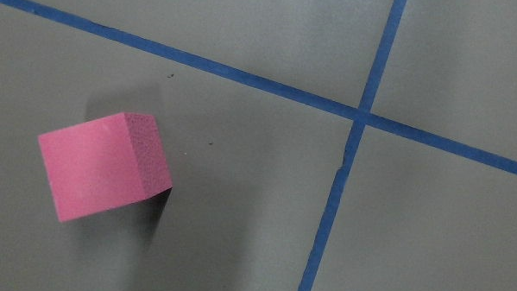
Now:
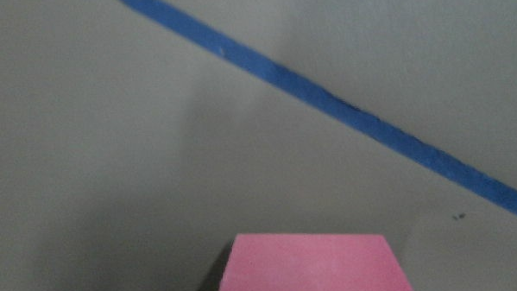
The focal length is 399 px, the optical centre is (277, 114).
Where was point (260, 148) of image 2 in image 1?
[59, 56]
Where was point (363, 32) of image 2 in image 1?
out of view
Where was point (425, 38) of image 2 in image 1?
out of view
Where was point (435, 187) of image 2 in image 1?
[155, 62]
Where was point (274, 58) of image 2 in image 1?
[61, 8]
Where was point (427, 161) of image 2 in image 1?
[148, 48]
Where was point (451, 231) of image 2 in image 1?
[168, 84]
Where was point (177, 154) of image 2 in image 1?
[16, 67]
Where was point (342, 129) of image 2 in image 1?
[101, 39]
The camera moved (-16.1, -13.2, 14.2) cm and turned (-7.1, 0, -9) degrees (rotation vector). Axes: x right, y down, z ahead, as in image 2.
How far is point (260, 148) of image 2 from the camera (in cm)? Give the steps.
Same point in image 1: (59, 56)
Lens distortion: small
Without the rotation = (59, 56) rotated by (7.1, 0, 9) degrees = (68, -30)
Disparity in x = 68 − 260 = -192 px
Pixels from centre = 68 − 277 = -209 px
Depth = (focal length × move right − pixels from centre × move ahead) ÷ disparity = (399 × (-16.1) − (-209) × 14.2) ÷ (-192) = (-6423.9 − (-2967.8)) ÷ (-192) = -3456.1 ÷ (-192) = 18.0 cm
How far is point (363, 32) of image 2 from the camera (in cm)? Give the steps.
Same point in image 1: out of view, so can't triangulate
Depth ≈ 17.5 cm
